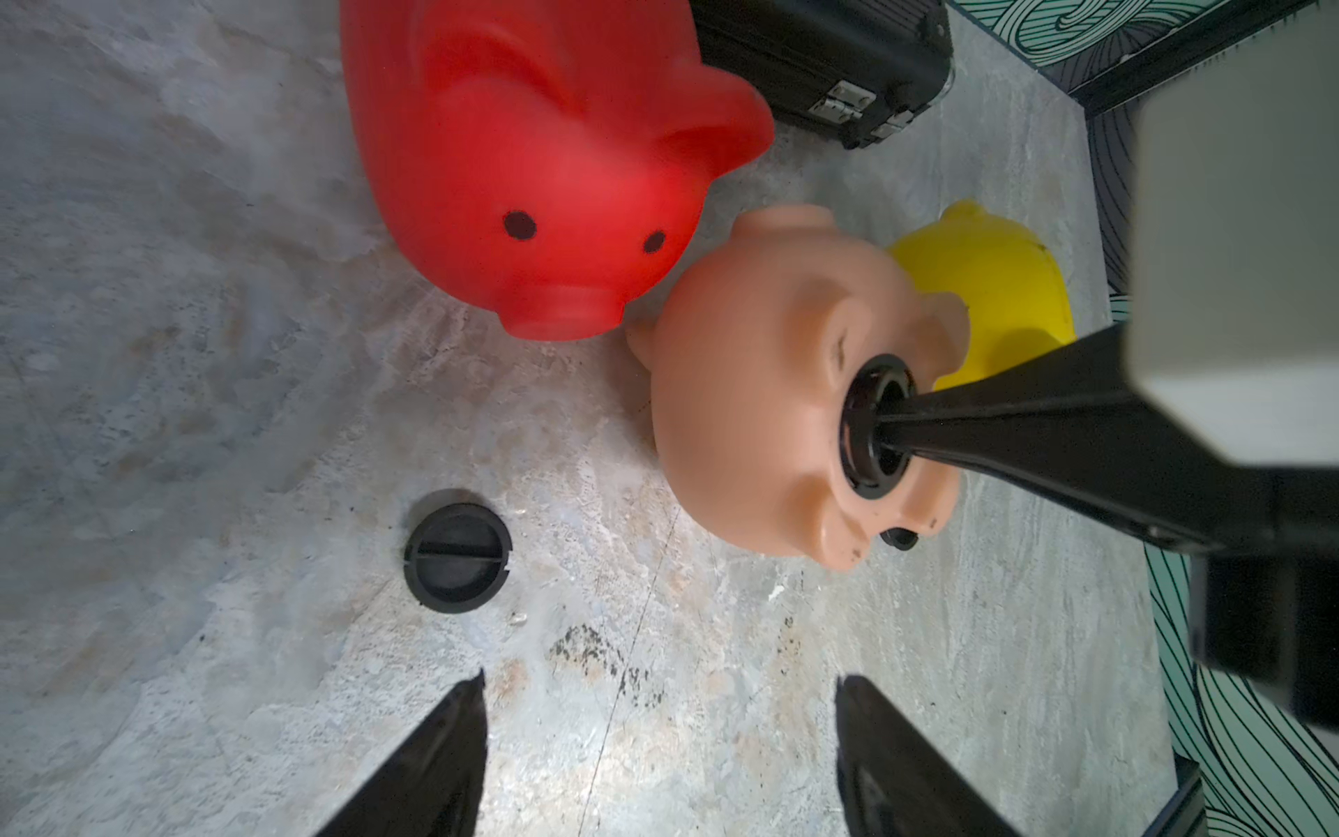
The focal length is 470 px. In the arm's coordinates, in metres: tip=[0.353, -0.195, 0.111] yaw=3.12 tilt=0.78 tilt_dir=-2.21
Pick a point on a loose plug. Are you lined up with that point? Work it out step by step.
Loose plug: at (457, 558)
Where the gripper would land if lowered straight down: (527, 600)
Gap right in the image ≈ -0.026 m
Gap up in the image ≈ 0.017 m
Image right, in the arm's axes = (cos(yaw), sin(yaw)) = (cos(3.12), sin(3.12)) = (-1.000, 0.022)
Image up, in the arm's axes = (-sin(yaw), cos(yaw)) = (-0.022, -1.000)
Move = gap right * image right + gap up * image up = -0.026 * (-1.000, 0.022) + 0.017 * (-0.022, -1.000) = (0.026, -0.018) m
Goal = tip + move = (0.353, -0.195) + (0.026, -0.018) = (0.379, -0.213) m
Distance to move = sqrt(0.026^2 + (-0.018)^2) = 0.032 m
Lined up (within 0.02 m)? 0.032 >= 0.02, so no
